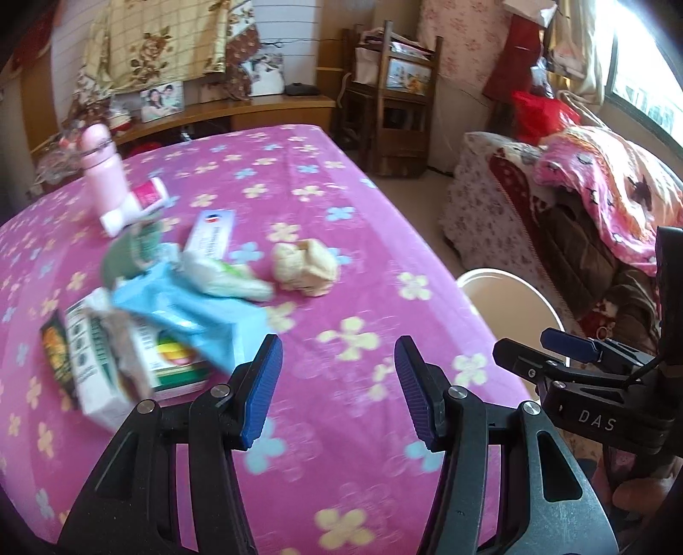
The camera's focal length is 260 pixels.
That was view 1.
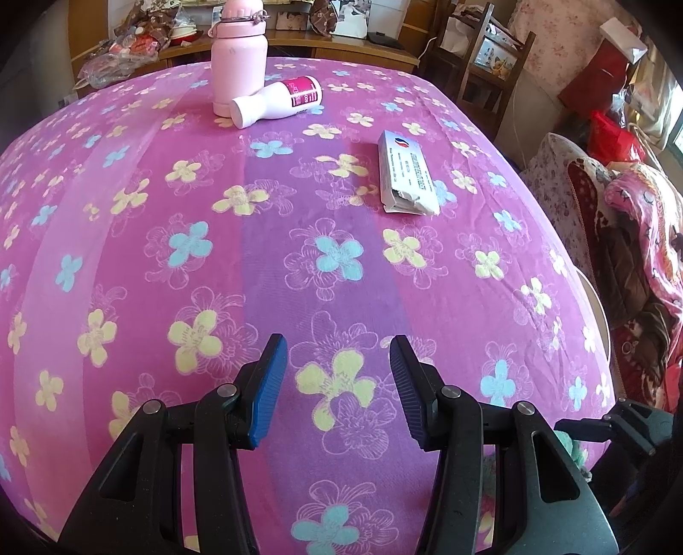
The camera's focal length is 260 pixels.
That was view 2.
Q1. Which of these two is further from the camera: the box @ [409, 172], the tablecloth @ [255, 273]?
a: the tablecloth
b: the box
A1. b

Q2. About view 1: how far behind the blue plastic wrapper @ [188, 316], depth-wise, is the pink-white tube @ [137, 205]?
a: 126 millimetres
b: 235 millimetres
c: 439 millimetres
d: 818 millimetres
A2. a

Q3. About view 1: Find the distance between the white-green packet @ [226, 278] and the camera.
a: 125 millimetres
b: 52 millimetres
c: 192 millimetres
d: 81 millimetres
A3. c

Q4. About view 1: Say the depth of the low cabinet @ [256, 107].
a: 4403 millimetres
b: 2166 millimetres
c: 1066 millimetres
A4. c

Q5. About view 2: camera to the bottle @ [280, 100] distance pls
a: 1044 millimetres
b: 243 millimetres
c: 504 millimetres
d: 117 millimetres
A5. b

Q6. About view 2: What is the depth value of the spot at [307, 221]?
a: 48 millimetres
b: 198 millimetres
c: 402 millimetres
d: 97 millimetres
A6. b

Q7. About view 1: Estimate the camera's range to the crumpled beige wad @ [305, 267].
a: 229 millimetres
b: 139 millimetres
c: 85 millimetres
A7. a

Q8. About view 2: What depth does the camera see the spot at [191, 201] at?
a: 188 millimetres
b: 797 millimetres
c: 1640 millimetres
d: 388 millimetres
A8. a

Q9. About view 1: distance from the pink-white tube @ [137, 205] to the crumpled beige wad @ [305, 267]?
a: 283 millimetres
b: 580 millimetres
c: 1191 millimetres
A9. a

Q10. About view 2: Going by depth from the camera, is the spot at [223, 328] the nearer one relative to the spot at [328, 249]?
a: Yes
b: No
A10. a

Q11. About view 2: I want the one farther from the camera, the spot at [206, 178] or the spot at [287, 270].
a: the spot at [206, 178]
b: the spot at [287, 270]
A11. a

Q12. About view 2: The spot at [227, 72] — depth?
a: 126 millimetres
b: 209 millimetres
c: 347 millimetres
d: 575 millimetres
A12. b

